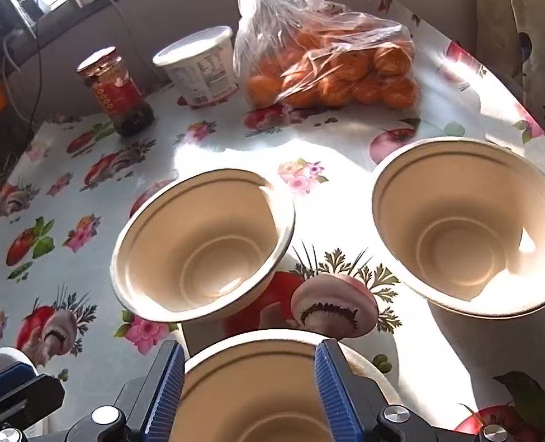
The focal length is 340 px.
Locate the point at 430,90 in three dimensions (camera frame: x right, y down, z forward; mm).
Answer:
(177, -150, 338)

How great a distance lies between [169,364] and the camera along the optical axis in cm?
9.8

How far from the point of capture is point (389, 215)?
200mm

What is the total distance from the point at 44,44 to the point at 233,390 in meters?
0.786

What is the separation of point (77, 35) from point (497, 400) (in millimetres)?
828

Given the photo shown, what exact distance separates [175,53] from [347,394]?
459 mm

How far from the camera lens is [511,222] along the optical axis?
0.192 meters

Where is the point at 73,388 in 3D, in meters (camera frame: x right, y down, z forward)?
(-0.159, 0.131, 0.218)

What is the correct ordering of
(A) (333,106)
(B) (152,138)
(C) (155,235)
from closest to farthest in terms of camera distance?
1. (C) (155,235)
2. (A) (333,106)
3. (B) (152,138)

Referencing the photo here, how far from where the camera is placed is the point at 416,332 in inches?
7.19

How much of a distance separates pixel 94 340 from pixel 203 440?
14.5cm

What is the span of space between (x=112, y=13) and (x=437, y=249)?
2.253 ft

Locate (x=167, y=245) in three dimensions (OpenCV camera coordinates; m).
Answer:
(-0.082, 0.018, 0.259)

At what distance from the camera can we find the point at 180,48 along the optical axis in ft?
1.386

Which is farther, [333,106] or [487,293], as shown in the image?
[333,106]

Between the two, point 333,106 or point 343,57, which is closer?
point 343,57

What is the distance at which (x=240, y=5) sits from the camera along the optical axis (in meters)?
0.342

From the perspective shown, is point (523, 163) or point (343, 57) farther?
point (343, 57)

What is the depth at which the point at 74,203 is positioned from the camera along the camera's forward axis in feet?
1.327

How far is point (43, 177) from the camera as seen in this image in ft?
1.696

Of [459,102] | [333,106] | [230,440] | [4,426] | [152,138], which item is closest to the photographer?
[4,426]

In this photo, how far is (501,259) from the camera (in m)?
0.189

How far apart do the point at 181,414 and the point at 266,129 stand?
0.301 metres
